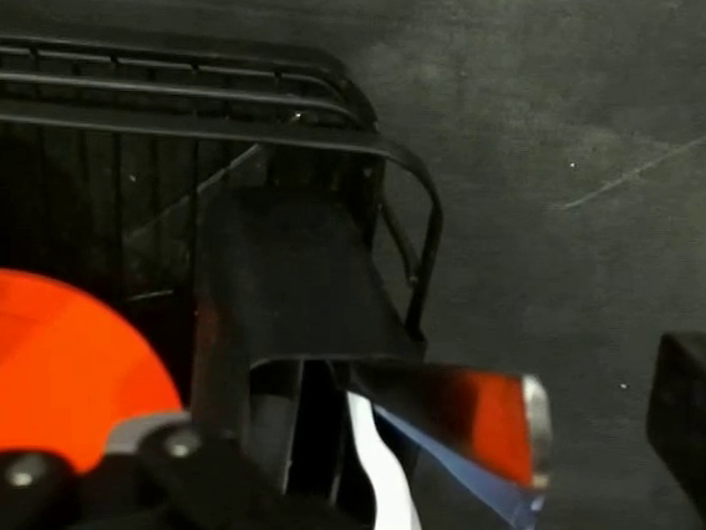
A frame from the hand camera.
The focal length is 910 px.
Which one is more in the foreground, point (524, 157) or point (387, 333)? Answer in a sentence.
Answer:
Point (387, 333) is the nearer one.
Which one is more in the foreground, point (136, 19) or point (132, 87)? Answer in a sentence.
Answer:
Point (132, 87) is the nearer one.
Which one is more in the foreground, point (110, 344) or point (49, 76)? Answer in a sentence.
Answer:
Point (49, 76) is the nearer one.
